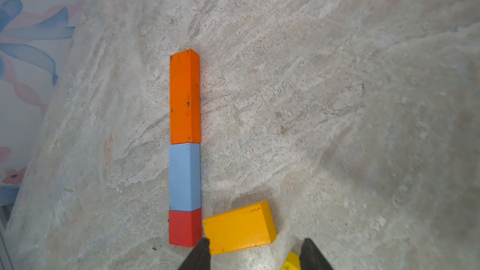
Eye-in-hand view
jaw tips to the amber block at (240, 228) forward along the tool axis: 48 millimeters
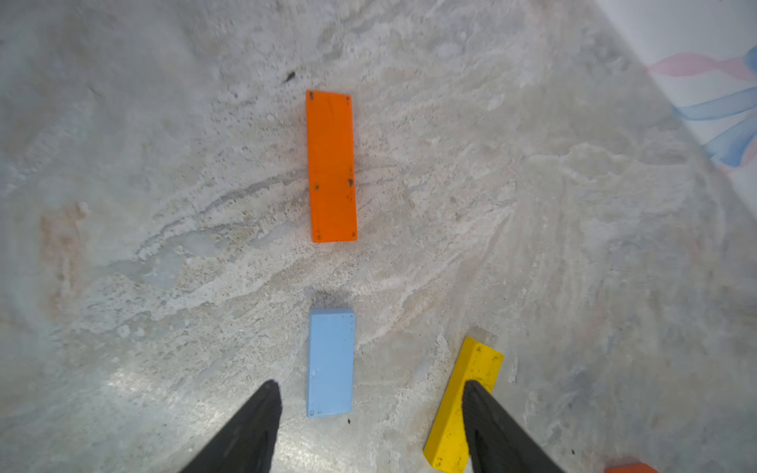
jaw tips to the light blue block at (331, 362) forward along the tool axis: 55 millimeters
